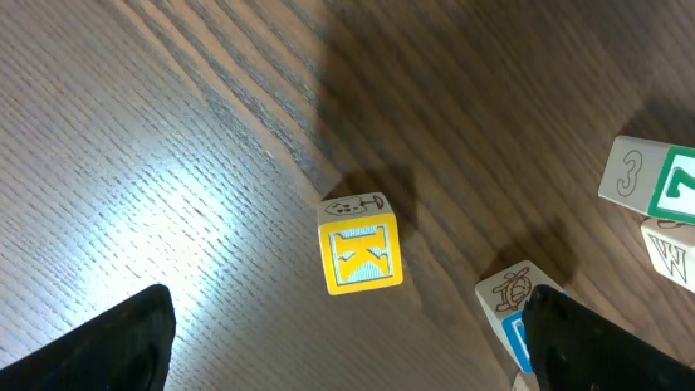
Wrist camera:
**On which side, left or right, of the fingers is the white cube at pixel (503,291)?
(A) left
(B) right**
(B)

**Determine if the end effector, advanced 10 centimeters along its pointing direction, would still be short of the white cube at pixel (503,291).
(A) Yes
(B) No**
(B)

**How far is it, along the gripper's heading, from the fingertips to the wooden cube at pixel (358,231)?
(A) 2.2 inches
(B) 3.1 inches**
(A)

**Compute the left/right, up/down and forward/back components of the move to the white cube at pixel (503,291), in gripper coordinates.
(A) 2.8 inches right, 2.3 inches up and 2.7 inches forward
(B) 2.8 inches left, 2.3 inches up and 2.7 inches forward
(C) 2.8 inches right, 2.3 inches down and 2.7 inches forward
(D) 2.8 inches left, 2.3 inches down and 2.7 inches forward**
(C)

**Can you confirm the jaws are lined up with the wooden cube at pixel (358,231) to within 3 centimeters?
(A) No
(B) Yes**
(B)

